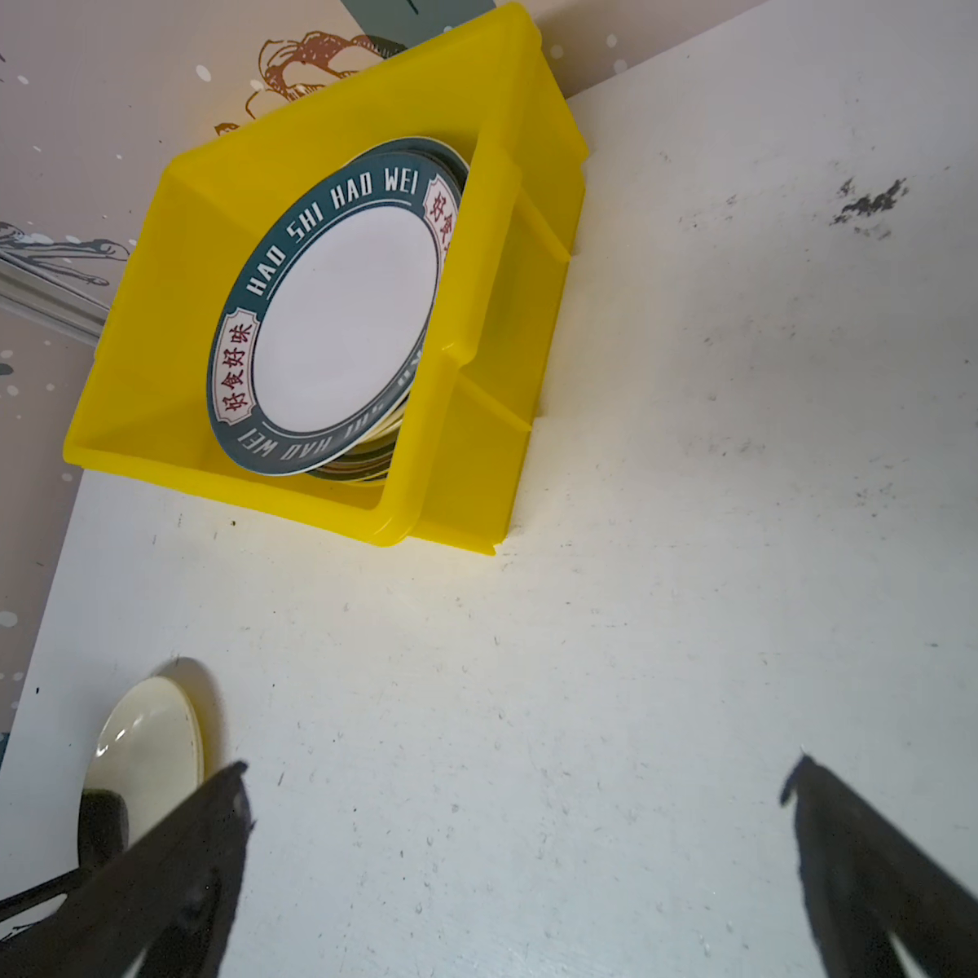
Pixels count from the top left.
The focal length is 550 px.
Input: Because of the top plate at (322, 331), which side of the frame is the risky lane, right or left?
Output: left
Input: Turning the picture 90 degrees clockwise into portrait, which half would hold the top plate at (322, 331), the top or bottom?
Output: top
